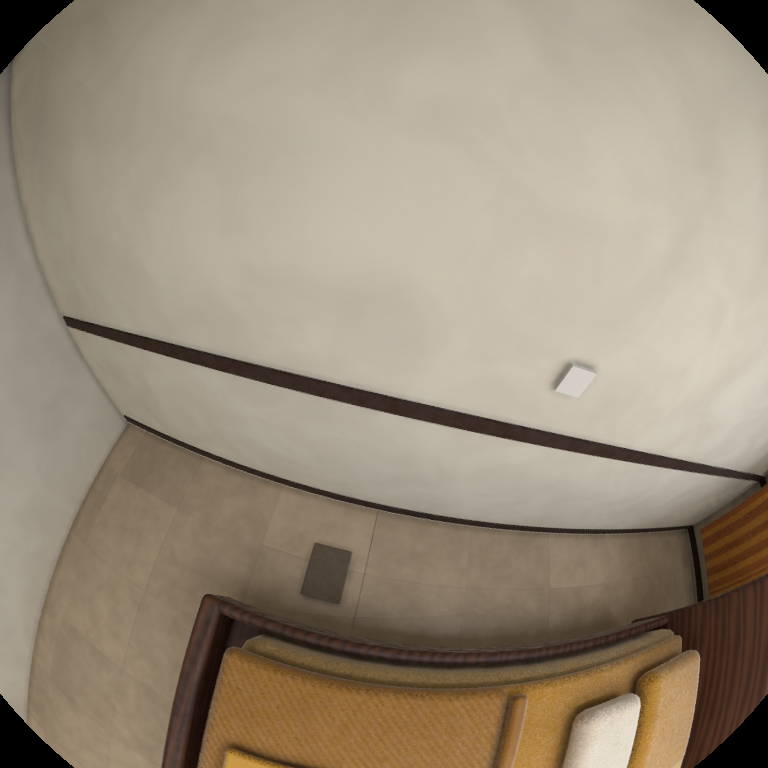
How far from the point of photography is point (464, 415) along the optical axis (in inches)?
35.44

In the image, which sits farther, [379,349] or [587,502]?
[587,502]

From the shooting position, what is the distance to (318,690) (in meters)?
0.533

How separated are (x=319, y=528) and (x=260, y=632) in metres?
0.716

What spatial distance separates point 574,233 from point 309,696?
137.9cm

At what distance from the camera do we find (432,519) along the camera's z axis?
1.618 m

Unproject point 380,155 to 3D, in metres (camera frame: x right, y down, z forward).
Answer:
(-0.006, -0.424, 0.439)

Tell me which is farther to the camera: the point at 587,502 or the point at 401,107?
the point at 587,502

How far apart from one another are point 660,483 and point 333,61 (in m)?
2.082

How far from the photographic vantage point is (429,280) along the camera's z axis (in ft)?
2.026

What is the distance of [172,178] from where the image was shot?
1.580 feet

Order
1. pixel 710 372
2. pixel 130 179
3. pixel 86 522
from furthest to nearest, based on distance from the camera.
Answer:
pixel 86 522, pixel 710 372, pixel 130 179

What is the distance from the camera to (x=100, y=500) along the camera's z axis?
126.8 centimetres

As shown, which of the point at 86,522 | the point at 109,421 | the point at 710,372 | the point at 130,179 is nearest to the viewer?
the point at 130,179

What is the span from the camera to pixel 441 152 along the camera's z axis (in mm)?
416

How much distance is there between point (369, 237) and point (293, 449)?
102.4cm

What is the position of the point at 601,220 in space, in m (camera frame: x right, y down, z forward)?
(0.438, -0.329, 0.422)

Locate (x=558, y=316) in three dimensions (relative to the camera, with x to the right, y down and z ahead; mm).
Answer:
(411, -159, 606)

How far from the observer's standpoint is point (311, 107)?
1.228 ft

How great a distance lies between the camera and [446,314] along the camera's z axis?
0.671 m

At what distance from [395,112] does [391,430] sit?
93.1 cm

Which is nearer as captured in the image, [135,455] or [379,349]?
[379,349]

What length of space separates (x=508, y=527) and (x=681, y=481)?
113.2 centimetres
